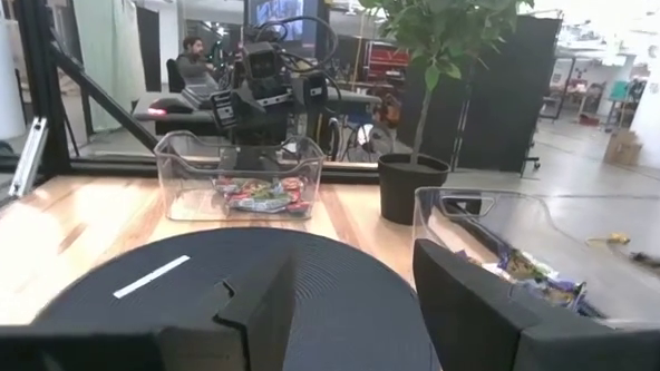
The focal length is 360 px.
[request] I need the actual distance from the point at (514, 251) to the point at (421, 325), not the on-screen one.
[reply] 18.8 cm
[request] In the actual world, the point at (104, 50) is how far from the point at (420, 162)?
[reply] 420.7 cm
[request] which is deeper the point at (514, 251) or the point at (172, 148)
[reply] the point at (172, 148)
[request] Camera-to-point at (420, 162) range?
[reply] 64.3 cm
